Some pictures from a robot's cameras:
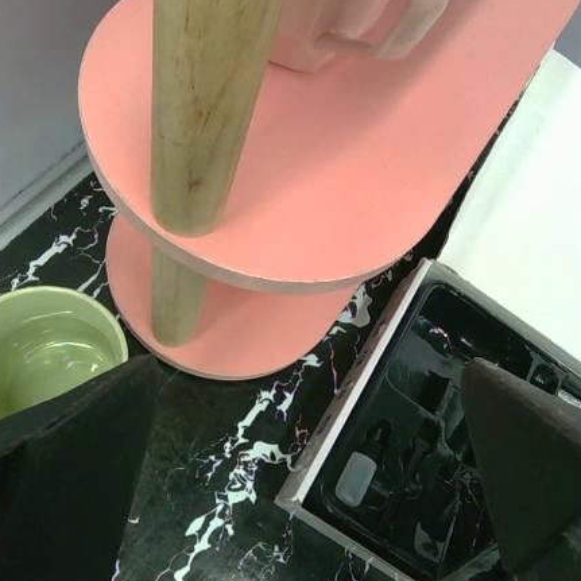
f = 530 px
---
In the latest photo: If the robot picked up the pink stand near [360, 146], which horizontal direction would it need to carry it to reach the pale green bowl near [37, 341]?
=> Left.
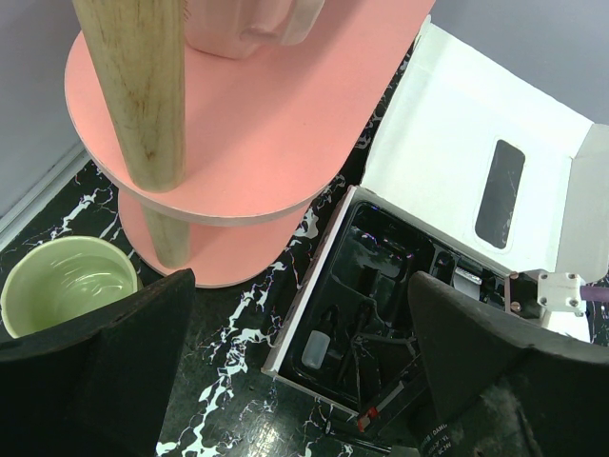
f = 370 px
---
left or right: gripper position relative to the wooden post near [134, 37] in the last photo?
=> Right.
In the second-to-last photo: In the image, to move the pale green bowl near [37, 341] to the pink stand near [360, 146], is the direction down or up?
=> Up.
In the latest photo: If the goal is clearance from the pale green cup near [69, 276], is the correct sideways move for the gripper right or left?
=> Right.
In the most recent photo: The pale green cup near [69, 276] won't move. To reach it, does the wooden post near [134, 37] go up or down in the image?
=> Down.
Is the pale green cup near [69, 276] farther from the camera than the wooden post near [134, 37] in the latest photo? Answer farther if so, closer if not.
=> Farther.
